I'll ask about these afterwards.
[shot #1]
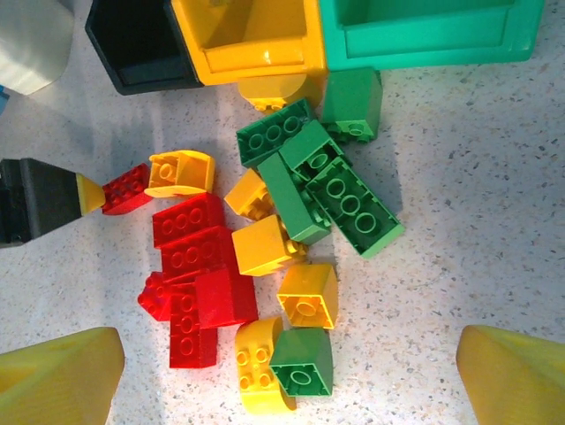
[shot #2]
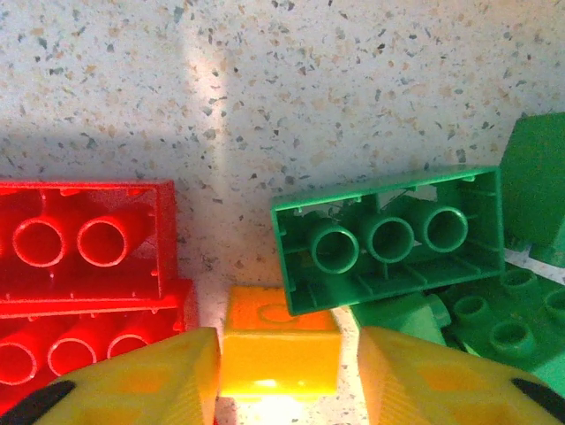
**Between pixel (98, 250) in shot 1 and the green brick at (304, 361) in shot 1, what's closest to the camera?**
the green brick at (304, 361) in shot 1

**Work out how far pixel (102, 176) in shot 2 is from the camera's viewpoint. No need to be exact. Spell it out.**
four inches

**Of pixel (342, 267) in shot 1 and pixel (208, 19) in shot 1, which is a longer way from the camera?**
pixel (208, 19) in shot 1

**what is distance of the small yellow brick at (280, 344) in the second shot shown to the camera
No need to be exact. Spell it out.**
four inches

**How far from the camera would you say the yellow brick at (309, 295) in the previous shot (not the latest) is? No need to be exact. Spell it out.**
eight inches

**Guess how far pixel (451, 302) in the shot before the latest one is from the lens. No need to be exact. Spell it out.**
eight inches

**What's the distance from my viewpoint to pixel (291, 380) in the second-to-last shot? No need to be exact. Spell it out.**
nine inches

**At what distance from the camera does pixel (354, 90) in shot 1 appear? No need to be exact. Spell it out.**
nine inches

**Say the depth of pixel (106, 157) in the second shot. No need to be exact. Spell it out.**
four inches

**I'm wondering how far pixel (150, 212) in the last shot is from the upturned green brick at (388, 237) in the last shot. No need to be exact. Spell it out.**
three inches

